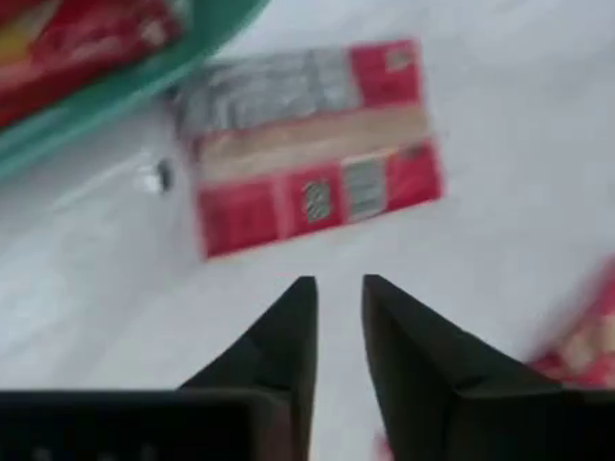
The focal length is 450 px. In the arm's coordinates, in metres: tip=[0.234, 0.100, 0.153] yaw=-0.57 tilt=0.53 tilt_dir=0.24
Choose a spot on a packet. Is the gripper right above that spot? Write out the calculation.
Packet: at (306, 134)
Going straight down, the gripper lands at: (218, 257)
Offset right in the image ≈ 0.048 m
Offset up in the image ≈ 0.070 m
Image right, in the arm's axes = (cos(yaw), sin(yaw)) = (cos(-0.57), sin(-0.57)) = (0.842, -0.540)
Image up, in the arm's axes = (-sin(yaw), cos(yaw)) = (0.540, 0.842)
Move = offset right × image right + offset up × image up = 0.048 × (0.842, -0.540) + 0.070 × (0.540, 0.842) = (0.078, 0.033) m
Goal = tip + move = (0.234, 0.100) + (0.078, 0.033) = (0.312, 0.133) m
Length of the move = √(0.078² + 0.033²) = 0.085 m
Lined up (within 0.02 m)? 0.085 ≥ 0.02, so no
